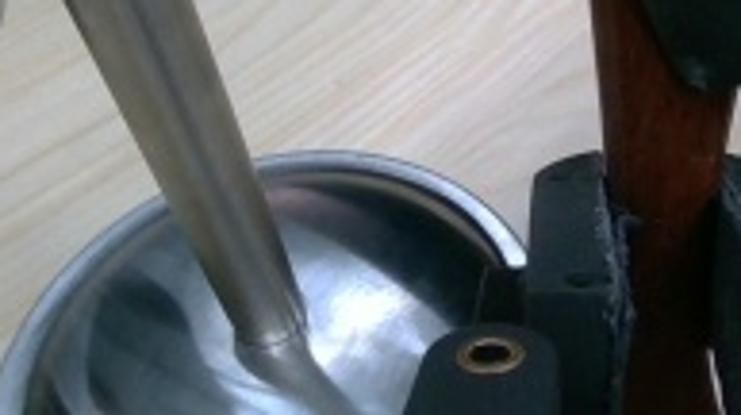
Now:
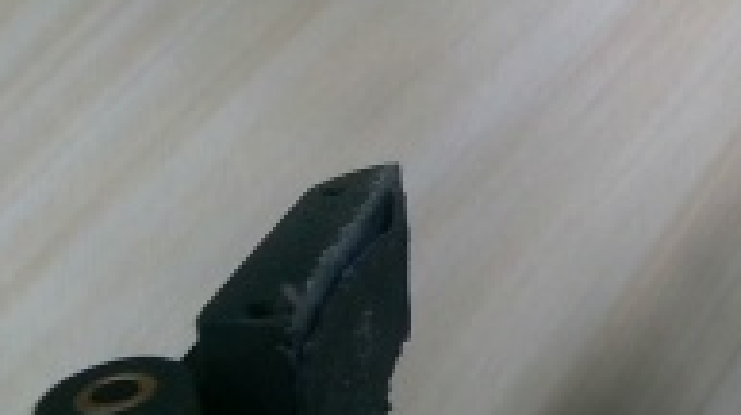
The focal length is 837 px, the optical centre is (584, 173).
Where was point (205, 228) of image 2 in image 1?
out of view
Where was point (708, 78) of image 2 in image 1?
out of view
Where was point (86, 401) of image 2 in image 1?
on the gripper
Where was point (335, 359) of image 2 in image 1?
on the gripper
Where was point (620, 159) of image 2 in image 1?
out of view
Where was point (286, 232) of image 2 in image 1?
on the gripper
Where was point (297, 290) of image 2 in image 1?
on the gripper
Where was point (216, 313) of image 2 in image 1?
on the gripper
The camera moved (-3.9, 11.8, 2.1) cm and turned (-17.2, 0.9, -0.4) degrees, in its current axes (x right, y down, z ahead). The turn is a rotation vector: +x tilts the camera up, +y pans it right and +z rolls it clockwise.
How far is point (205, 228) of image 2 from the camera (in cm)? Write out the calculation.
In image 1: out of view, so can't triangulate
Estimated depth: about 15.1 cm
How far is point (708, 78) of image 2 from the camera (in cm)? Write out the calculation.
In image 1: out of view, so can't triangulate
Estimated depth: about 17.1 cm
